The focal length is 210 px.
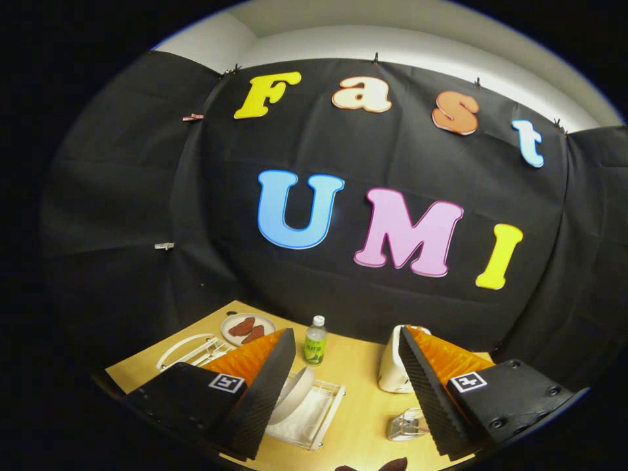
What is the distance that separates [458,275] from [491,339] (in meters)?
0.49

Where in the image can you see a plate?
(294,394)

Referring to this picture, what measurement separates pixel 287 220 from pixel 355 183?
285 millimetres

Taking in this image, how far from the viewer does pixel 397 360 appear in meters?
0.40

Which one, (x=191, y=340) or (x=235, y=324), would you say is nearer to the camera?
(x=191, y=340)

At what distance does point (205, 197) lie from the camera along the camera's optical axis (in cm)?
88.2

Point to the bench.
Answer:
(359, 392)

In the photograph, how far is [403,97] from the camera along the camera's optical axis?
597mm

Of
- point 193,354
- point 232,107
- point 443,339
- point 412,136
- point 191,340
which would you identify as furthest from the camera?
point 232,107

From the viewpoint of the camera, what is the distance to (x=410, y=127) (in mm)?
614

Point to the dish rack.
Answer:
(310,418)

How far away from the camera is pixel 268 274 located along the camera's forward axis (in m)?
0.84

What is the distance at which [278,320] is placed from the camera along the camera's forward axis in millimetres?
753

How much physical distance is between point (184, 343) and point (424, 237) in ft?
2.92

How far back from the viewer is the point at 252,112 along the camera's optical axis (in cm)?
76.9

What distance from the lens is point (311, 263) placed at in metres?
0.78

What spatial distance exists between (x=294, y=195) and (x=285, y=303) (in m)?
0.49

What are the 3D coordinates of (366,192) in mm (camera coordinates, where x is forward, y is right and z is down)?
(689, 170, -166)

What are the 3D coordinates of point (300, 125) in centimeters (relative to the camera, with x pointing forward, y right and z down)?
(71.9, -7.0, -48.0)

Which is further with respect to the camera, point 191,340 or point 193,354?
point 191,340
